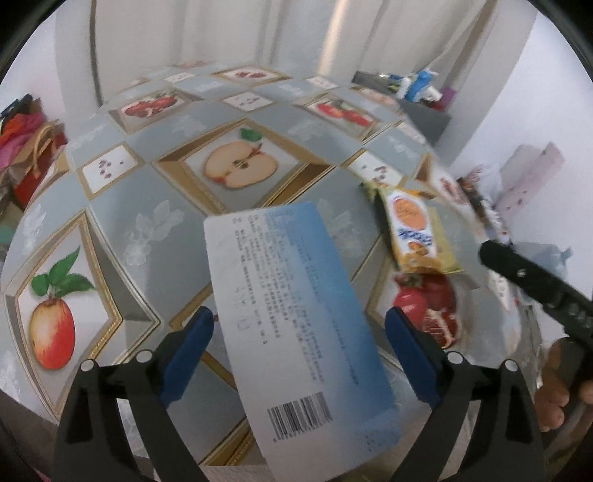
Depth ordering question: the spot at x=286, y=121 in front of the spot at x=203, y=268 relative to the camera? True or false? Answer: false
Could you work out the distance between the blue-and-white box near x=296, y=315 and the table near x=122, y=207? Answer: about 167 mm
From this vantage point, how far off is the table near x=122, y=207? Answer: about 150 mm
Is distance camera to the spot at x=284, y=375 smaller than 45 mm? True or false? Answer: false
The spot at x=431, y=185 vs the blue-and-white box near x=296, y=315: is the first one nearer the camera? True or false? Answer: false
